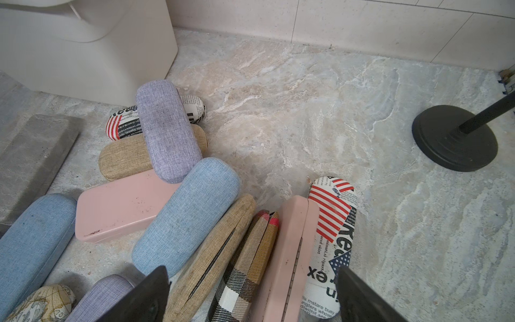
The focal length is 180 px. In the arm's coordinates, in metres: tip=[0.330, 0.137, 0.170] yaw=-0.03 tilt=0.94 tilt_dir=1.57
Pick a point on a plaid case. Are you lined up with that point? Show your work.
Plaid case: at (245, 265)
Spot straight below the gripper: (253, 272)
Error right in the picture: about -0.008 m
Error up in the picture: about 0.007 m
Picture right, in the arm's axes = (cos(yaw), sin(yaw)) = (cos(-0.03), sin(-0.03)) = (1.000, -0.030)
Picture up, in the arm's axes = (-sin(yaw), cos(yaw)) = (0.030, 1.000)
Move = error right * picture right + error up * picture up = -0.008 * (1.000, -0.030) + 0.007 * (0.030, 1.000) = (-0.008, 0.007) m
Target = tip + move = (0.330, 0.137) + (-0.008, 0.007) = (0.322, 0.144) m
Distance to move = sqrt((-0.008)^2 + 0.007^2) = 0.011 m
Lined up (within 0.02 m)? 0.011 < 0.02, so yes
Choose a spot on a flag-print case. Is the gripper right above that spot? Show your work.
Flag-print case: at (331, 223)
Spot straight below the gripper: (253, 272)
Error right in the picture: about 0.097 m
Error up in the picture: about 0.051 m
Picture right, in the arm's axes = (cos(yaw), sin(yaw)) = (cos(-0.03), sin(-0.03)) = (1.000, -0.030)
Picture up, in the arm's axes = (-sin(yaw), cos(yaw)) = (0.030, 1.000)
Move = error right * picture right + error up * picture up = 0.097 * (1.000, -0.030) + 0.051 * (0.030, 1.000) = (0.099, 0.048) m
Target = tip + move = (0.330, 0.137) + (0.099, 0.048) = (0.429, 0.185) m
Distance to move = sqrt(0.099^2 + 0.048^2) = 0.110 m
Lined up (within 0.02 m)? 0.110 >= 0.02, so no
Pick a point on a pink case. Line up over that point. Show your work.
Pink case: at (290, 251)
Spot straight below the gripper: (253, 272)
Error right in the picture: about 0.036 m
Error up in the picture: about 0.018 m
Picture right, in the arm's axes = (cos(yaw), sin(yaw)) = (cos(-0.03), sin(-0.03)) = (1.000, -0.030)
Picture up, in the arm's axes = (-sin(yaw), cos(yaw)) = (0.030, 1.000)
Move = error right * picture right + error up * picture up = 0.036 * (1.000, -0.030) + 0.018 * (0.030, 1.000) = (0.037, 0.017) m
Target = tip + move = (0.330, 0.137) + (0.037, 0.017) = (0.367, 0.154) m
Distance to move = sqrt(0.037^2 + 0.017^2) = 0.041 m
Lined up to begin with (within 0.02 m)? 0.041 >= 0.02, so no
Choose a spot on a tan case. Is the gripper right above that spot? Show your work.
Tan case: at (212, 251)
Spot straight below the gripper: (253, 272)
Error right in the picture: about -0.044 m
Error up in the picture: about 0.019 m
Picture right, in the arm's axes = (cos(yaw), sin(yaw)) = (cos(-0.03), sin(-0.03)) = (1.000, -0.030)
Picture up, in the arm's axes = (-sin(yaw), cos(yaw)) = (0.030, 1.000)
Move = error right * picture right + error up * picture up = -0.044 * (1.000, -0.030) + 0.019 * (0.030, 1.000) = (-0.043, 0.020) m
Target = tip + move = (0.330, 0.137) + (-0.043, 0.020) = (0.287, 0.157) m
Distance to move = sqrt((-0.043)^2 + 0.020^2) = 0.047 m
Lined up (within 0.02 m)? 0.047 >= 0.02, so no
